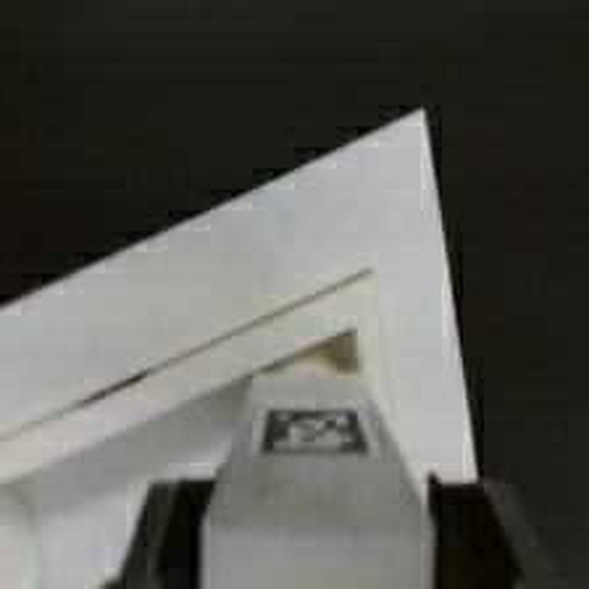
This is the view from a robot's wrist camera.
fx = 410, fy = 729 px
How far away from the viewer does the spot at x=56, y=566 sit?
A. 31 cm
B. 15 cm
B
Report the depth value at the spot at x=532, y=364.
A. 14 cm
B. 28 cm
C. 7 cm
D. 4 cm
A
Pick the farther one: the spot at x=556, y=432 or the spot at x=130, y=264.
A. the spot at x=130, y=264
B. the spot at x=556, y=432
B
How far is the spot at x=564, y=161 from me, looking through this camera?
A. 14 cm
B. 29 cm
A
